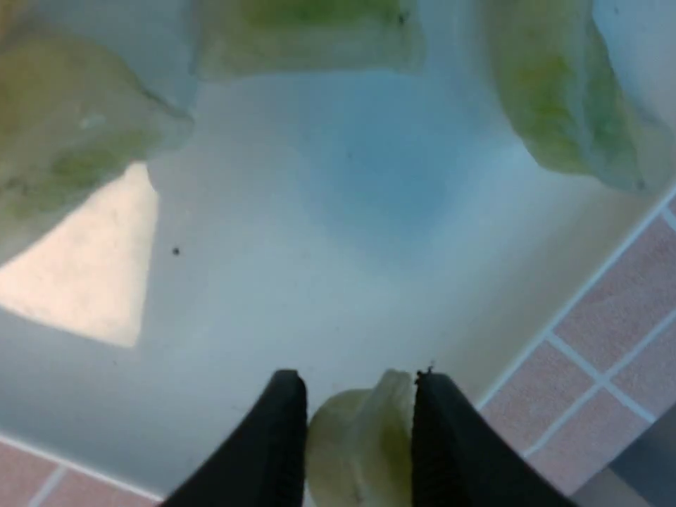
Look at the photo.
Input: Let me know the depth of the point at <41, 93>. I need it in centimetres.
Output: I'd estimate 10.7 cm.
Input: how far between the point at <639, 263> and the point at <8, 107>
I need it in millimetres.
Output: Close to 162 mm.
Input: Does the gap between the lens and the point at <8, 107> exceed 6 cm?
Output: Yes
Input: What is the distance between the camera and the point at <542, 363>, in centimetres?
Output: Its depth is about 19.2 cm.
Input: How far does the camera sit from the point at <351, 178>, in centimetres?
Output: The depth is 14.9 cm.
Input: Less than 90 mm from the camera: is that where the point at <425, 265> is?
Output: No
